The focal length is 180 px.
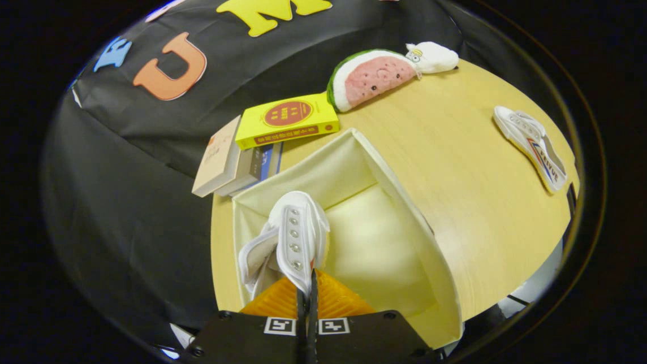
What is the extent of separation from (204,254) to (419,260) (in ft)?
2.99

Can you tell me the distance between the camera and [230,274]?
1.225 ft

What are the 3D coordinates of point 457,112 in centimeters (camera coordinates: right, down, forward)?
(33.8, -20.4, 32.7)

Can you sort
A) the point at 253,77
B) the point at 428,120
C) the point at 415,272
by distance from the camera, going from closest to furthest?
the point at 415,272 → the point at 428,120 → the point at 253,77

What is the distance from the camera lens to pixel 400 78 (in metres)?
0.40

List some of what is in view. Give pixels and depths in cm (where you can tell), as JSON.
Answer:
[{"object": "white canvas shoe", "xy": [288, 239], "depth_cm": 13.5}, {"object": "watermelon-slice plush", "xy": [370, 77], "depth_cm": 38.6}, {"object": "open cream storage box", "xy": [399, 208]}, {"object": "yellow book", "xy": [285, 120], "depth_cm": 43.4}, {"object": "wooden table", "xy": [455, 151], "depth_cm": 28.7}, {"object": "small white plush", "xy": [432, 57]}]

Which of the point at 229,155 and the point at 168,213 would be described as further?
the point at 168,213

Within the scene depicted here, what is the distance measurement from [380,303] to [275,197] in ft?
0.82

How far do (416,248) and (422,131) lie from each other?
11.25 inches

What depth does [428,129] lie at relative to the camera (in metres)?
0.35

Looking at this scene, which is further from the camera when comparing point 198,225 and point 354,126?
point 198,225

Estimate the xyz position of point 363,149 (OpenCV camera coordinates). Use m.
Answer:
(0.046, -0.043, 0.202)

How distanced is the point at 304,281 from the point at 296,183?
15.9 centimetres

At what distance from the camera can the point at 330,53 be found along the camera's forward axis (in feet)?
1.76

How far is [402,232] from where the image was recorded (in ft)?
0.86

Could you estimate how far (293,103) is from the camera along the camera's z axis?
18.86 inches

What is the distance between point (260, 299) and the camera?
8.4 centimetres

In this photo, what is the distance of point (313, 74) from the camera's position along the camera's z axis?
60.1 centimetres
